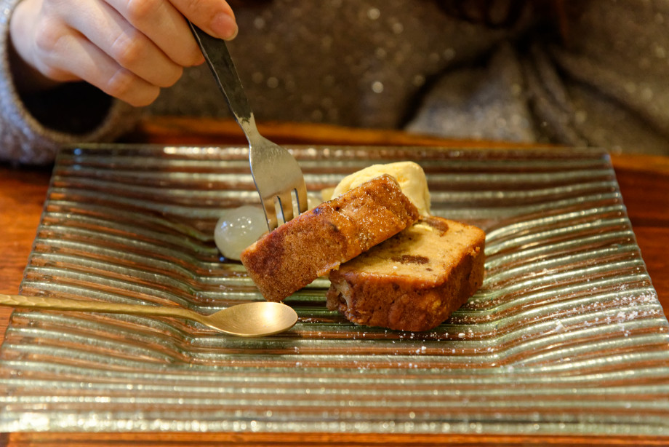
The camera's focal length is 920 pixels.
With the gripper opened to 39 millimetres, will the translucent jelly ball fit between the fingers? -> Yes.
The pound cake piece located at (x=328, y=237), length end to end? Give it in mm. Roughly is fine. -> close to 76 millimetres
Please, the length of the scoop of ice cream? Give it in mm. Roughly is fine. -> I make the scoop of ice cream about 49 millimetres.
